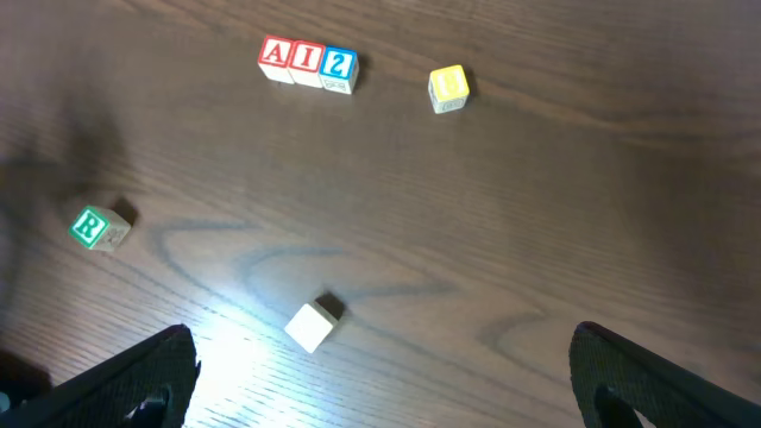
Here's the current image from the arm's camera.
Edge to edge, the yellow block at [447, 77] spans 2.9 cm.
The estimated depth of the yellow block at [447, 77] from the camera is 35.1 cm.
